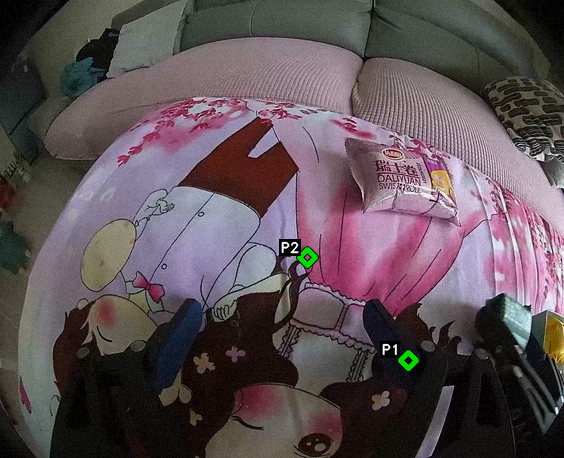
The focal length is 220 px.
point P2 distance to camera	13.1 cm.
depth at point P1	6.2 cm.
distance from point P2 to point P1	8.3 cm.
